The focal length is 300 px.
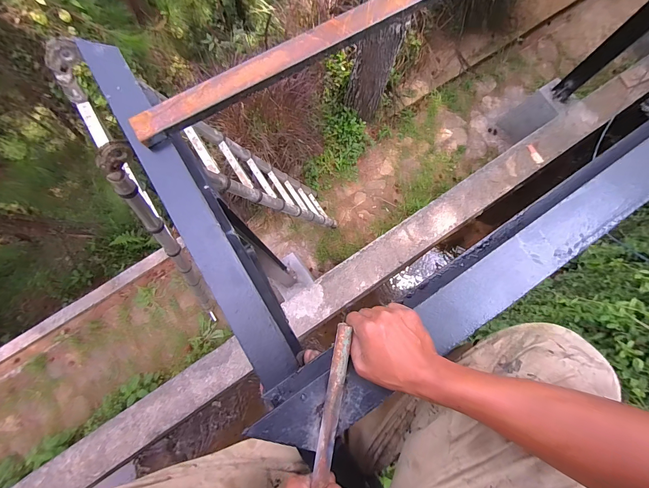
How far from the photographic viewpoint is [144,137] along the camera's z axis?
61.6cm

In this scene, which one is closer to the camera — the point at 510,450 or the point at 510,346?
the point at 510,450

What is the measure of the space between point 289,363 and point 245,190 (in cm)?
103.2

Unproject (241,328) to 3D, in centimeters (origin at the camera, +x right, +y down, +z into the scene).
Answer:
(-15.7, 16.0, 57.7)

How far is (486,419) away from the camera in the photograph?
31.7 cm

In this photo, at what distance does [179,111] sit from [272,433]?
2.015ft

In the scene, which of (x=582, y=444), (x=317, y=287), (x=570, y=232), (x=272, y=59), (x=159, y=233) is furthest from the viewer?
(x=317, y=287)

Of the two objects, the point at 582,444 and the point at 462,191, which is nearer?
the point at 582,444

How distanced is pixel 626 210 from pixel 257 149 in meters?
2.496

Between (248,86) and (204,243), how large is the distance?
34.0cm

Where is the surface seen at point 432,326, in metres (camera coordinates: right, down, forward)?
(0.152, 0.115, 0.427)

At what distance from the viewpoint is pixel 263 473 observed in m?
0.514

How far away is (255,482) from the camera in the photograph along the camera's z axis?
0.500 meters

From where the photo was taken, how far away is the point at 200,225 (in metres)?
0.599

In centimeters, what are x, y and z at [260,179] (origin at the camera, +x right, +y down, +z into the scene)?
(-40.1, -40.1, 189.8)

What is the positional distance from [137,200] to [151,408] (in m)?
2.064

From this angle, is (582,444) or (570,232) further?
(570,232)

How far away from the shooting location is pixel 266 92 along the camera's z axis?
234.7 centimetres

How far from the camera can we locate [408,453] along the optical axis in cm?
43.0

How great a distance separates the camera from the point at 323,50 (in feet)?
2.180

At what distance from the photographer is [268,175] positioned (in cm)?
214.6

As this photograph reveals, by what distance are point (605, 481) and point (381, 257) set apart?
2312 mm

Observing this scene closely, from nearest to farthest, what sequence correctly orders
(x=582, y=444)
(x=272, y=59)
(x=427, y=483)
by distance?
(x=582, y=444) < (x=427, y=483) < (x=272, y=59)
